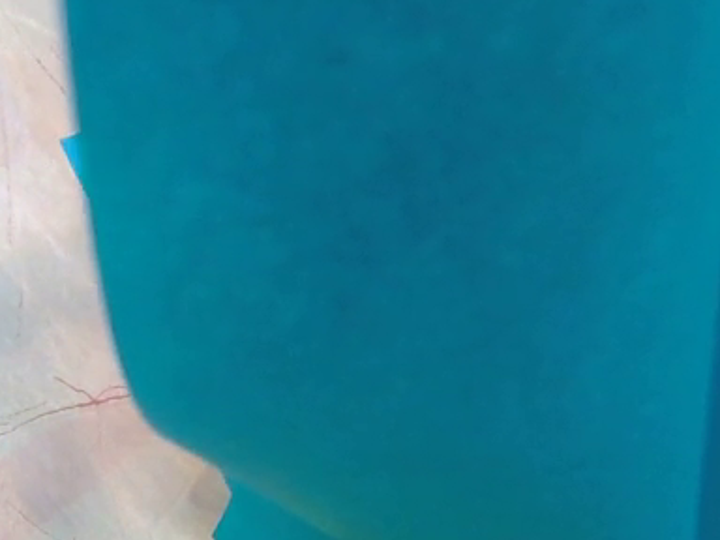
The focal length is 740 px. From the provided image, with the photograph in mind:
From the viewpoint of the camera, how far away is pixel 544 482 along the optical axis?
0.07 meters

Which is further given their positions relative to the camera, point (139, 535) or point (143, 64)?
point (139, 535)

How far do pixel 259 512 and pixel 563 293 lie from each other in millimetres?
50

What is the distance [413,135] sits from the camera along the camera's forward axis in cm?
6.5

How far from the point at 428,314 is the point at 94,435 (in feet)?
0.19

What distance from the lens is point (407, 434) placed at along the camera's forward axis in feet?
0.25

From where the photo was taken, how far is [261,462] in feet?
0.29

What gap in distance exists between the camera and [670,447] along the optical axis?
63 millimetres

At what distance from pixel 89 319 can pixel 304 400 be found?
3.0cm

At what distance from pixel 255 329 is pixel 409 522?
0.091 feet

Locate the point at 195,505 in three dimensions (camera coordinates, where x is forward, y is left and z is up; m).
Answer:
(0.096, 0.022, -0.032)

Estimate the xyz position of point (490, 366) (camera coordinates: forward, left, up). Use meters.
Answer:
(0.070, -0.012, -0.009)

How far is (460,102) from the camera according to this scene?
62mm

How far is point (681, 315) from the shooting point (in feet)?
0.20

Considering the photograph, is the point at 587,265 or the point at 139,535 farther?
the point at 139,535

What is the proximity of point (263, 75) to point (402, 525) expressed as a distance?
0.05 meters

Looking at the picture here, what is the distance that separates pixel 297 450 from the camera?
8.5cm

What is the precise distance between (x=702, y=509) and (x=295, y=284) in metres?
0.04

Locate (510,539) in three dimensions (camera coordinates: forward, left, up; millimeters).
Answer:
(74, -16, -28)

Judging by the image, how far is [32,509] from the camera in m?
0.12
